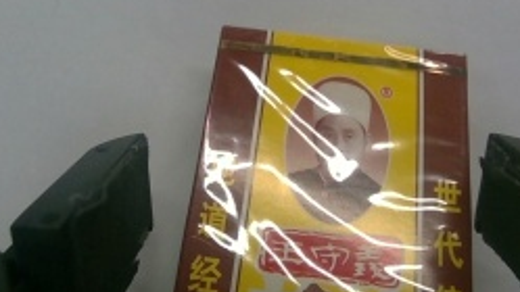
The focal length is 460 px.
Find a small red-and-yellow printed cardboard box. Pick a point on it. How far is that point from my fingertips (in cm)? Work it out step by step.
Where the fingertips would meet: pixel (310, 161), depth ≈ 11.2 cm
Small red-and-yellow printed cardboard box: pixel (322, 286), depth ≈ 8.9 cm
Ahead = object depth − fingertip depth = 8.9 − 11.2 = -2.3 cm
Right of the fingertips ≈ 0.1 cm
Down from the fingertips ≈ 2.3 cm
Straight-line distance = √(ahead² + right² + down²) = √((-2.3)² + 0.1² + 2.3²) = 3.3 cm
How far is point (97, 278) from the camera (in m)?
0.069
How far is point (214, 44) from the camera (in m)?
0.133
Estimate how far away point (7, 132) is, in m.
0.123
